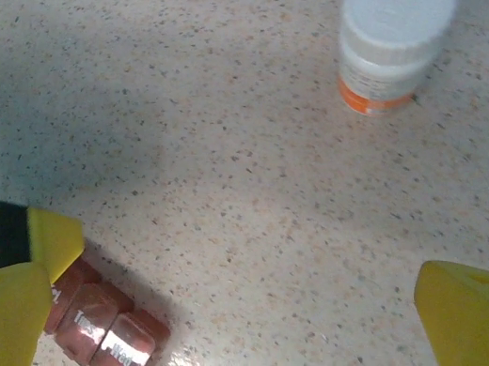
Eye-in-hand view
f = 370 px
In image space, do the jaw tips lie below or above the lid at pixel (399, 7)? Below
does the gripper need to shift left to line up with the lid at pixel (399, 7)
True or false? False
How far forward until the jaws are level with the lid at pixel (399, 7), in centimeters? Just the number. 8.1
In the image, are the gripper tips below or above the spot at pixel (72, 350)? Above
